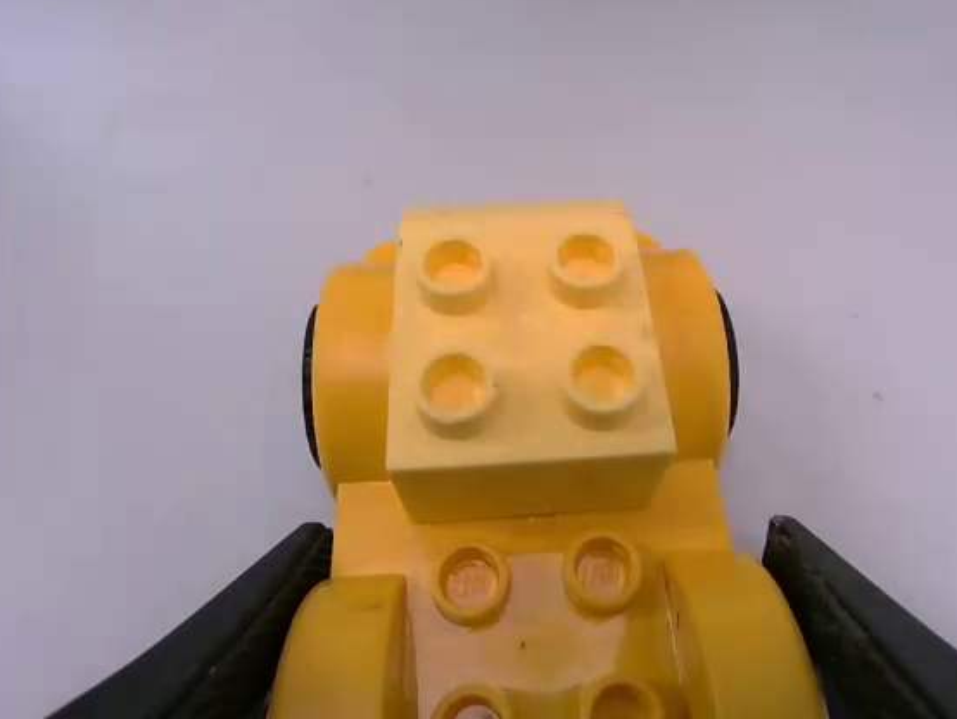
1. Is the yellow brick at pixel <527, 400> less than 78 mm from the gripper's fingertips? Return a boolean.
true
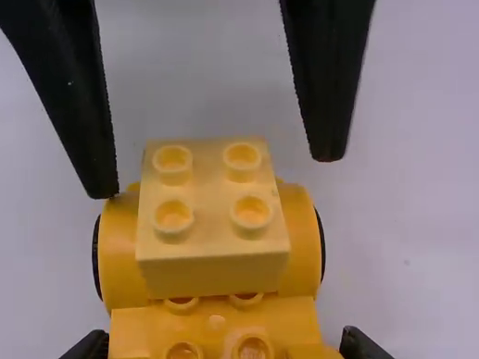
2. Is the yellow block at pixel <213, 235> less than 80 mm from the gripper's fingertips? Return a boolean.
true
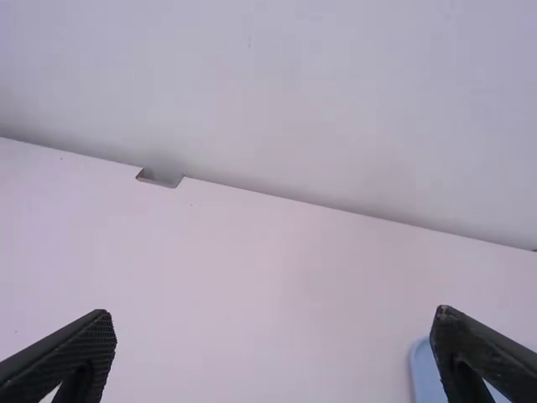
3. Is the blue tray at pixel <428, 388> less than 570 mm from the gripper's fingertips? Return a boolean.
true
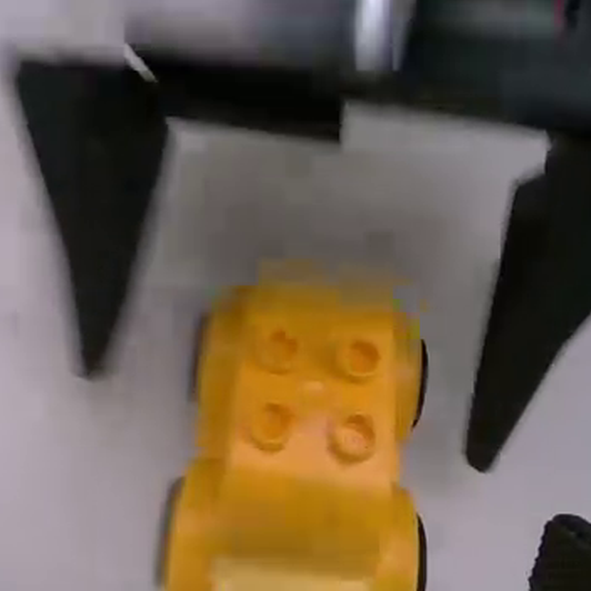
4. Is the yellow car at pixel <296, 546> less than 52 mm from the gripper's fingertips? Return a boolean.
true
